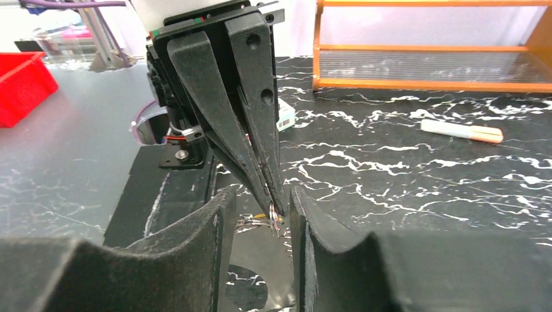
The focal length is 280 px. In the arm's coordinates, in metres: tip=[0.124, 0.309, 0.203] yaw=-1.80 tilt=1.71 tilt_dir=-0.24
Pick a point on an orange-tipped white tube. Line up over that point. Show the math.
Orange-tipped white tube: at (480, 133)
Going straight down, the gripper lands: below the image
Gap right in the image ≈ 0.331 m
Gap up in the image ≈ 0.252 m
Image right, in the arm's axes = (cos(yaw), sin(yaw)) = (cos(-1.80), sin(-1.80)) = (-0.227, -0.974)
Image up, in the arm's axes = (-sin(yaw), cos(yaw)) = (0.974, -0.227)
Move = gap right · image right + gap up · image up = 0.331 · (-0.227, -0.974) + 0.252 · (0.974, -0.227) = (0.170, -0.380) m
New position = tip + move = (0.124, 0.309) + (0.170, -0.380) = (0.294, -0.071) m
Length of the move = √(0.170² + (-0.380)²) = 0.416 m
Already lined up (within 0.02 m)? 0.416 ≥ 0.02, so no
